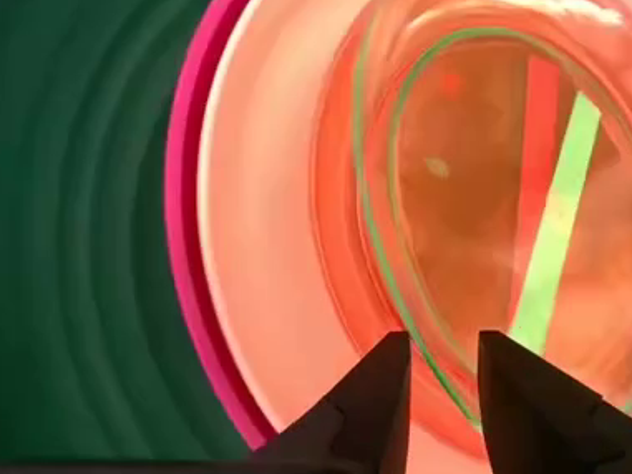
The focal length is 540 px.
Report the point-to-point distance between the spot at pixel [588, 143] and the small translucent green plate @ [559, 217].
They're about 28 mm apart.
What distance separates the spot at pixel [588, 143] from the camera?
Approximately 170 mm.
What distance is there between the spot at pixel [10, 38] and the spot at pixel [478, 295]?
Roughly 134 mm.
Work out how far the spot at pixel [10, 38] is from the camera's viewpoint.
134 mm.
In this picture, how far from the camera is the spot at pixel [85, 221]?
Estimated at 136 mm.
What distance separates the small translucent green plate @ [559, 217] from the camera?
I'd say 165 mm.
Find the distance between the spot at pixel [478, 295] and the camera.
Close to 155 mm.
